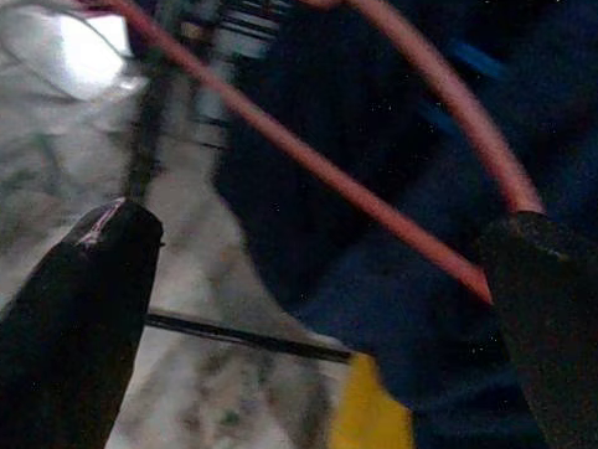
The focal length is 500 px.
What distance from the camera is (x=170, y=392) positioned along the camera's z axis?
810 millimetres

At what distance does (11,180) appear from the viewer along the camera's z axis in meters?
1.042

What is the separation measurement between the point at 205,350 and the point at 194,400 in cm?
9.6

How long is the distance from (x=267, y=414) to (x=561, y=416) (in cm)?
81.1

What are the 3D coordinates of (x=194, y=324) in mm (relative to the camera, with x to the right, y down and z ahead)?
(-182, 174, 876)

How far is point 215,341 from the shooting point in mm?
906

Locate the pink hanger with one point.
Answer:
(419, 50)

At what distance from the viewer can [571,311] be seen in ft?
0.252

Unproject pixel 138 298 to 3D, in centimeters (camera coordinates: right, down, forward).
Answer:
(-2.8, 1.3, 8.7)

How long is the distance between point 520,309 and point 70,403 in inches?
2.91

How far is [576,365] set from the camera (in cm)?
7.6

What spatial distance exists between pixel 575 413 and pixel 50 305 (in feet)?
0.248

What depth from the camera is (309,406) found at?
2.849ft

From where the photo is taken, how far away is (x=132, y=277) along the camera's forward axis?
83 millimetres

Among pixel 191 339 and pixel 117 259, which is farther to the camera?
pixel 191 339

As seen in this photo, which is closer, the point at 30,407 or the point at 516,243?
the point at 30,407

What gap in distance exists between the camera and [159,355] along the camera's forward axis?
33.55 inches
